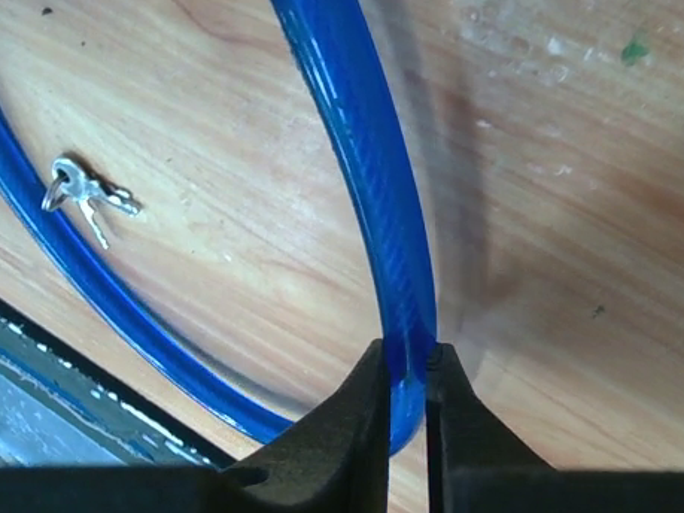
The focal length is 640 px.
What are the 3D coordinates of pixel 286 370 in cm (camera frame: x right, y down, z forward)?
(-1.8, 4.0, 23.0)

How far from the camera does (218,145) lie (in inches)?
6.54

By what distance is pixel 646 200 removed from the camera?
100mm

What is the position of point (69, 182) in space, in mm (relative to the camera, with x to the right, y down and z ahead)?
(-87, -24, 224)

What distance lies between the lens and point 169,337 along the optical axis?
0.273 metres

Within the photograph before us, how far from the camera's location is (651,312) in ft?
0.374

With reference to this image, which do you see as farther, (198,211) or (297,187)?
(198,211)

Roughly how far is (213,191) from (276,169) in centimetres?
3.1

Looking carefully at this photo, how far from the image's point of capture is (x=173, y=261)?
22.5cm

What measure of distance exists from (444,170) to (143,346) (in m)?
0.182

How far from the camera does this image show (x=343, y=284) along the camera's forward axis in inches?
6.77

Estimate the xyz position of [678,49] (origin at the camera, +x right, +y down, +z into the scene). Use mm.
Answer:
(46, -29, 83)

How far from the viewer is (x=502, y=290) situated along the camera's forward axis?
13.6cm

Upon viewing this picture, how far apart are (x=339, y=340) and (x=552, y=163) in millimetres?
102

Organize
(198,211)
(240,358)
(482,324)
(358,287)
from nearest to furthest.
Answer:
(482,324), (358,287), (198,211), (240,358)

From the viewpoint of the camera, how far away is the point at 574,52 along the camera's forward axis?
0.093m

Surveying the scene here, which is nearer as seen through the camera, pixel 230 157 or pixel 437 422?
pixel 437 422

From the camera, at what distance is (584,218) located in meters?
0.110

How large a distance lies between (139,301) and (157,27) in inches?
5.59

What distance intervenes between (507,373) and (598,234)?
5.4 cm

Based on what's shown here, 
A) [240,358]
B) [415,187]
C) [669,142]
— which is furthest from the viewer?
[240,358]

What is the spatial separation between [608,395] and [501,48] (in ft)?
0.268

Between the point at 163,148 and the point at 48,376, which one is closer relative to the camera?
the point at 163,148
